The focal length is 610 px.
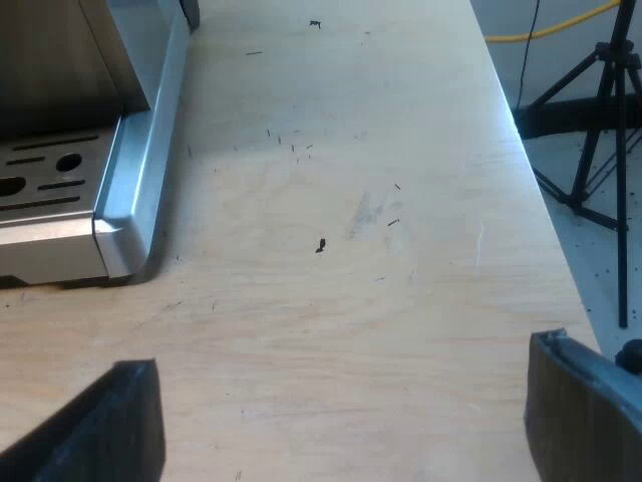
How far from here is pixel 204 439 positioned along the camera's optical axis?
35.7cm

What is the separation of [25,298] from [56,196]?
8.0 cm

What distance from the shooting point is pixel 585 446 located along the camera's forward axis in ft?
0.29

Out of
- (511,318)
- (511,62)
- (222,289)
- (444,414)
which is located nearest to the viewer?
(444,414)

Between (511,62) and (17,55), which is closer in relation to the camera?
(17,55)

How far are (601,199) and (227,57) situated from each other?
3.412ft

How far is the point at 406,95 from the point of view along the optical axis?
1.769 ft

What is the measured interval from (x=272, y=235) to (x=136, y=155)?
0.11 meters

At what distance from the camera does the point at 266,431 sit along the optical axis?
35.5cm

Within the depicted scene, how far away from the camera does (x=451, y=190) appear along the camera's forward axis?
46.0 centimetres

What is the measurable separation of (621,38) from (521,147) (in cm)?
73.8

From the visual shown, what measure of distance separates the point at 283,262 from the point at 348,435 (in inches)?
5.38

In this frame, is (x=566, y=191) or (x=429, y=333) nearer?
(x=429, y=333)

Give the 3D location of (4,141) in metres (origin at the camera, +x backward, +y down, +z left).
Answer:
(-0.470, -0.084, 0.247)

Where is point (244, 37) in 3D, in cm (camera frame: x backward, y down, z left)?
(-62.9, -21.9, 8.7)

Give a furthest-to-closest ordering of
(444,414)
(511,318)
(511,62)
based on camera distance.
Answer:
(511,62) > (511,318) > (444,414)

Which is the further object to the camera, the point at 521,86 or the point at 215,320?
the point at 521,86

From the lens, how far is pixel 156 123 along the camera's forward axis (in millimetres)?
478

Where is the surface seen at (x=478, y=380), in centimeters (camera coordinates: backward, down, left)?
(-35.9, 7.5, -8.7)

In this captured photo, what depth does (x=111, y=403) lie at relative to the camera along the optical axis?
0.305 ft

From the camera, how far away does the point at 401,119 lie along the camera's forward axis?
0.52m

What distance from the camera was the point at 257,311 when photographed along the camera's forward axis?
0.41 metres

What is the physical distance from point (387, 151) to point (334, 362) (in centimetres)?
19.6
